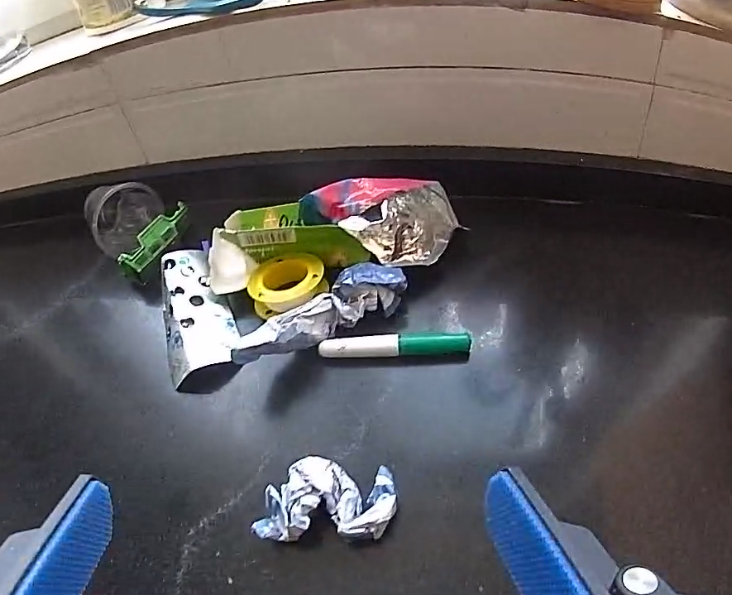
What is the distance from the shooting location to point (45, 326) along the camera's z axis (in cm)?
38.9

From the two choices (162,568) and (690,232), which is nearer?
(162,568)

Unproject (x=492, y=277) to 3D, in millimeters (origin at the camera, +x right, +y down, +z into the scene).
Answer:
(94, -16, 368)

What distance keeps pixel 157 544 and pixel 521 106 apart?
40.3 cm

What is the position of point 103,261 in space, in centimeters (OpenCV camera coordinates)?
(-24.3, -3.8, 43.1)

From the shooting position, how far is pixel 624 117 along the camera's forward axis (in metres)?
0.35

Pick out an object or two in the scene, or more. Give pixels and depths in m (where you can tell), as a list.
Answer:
- green-capped marker (394, 343): 0.327 m
- window sill (299, 8)
- crumpled foil wrapper (328, 501): 0.255 m

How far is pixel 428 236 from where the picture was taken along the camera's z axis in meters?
0.36

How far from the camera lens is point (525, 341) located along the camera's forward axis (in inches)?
13.08

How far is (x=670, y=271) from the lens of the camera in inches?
14.06

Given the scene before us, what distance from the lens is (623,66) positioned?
32.0cm

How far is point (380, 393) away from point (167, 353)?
6.33 inches

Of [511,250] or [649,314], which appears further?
[511,250]

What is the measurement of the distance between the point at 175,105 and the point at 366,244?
211 mm

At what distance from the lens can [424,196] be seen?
0.35 m

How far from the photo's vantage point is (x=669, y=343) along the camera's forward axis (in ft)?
1.04

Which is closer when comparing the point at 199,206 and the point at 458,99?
the point at 458,99

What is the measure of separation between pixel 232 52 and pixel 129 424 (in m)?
0.29
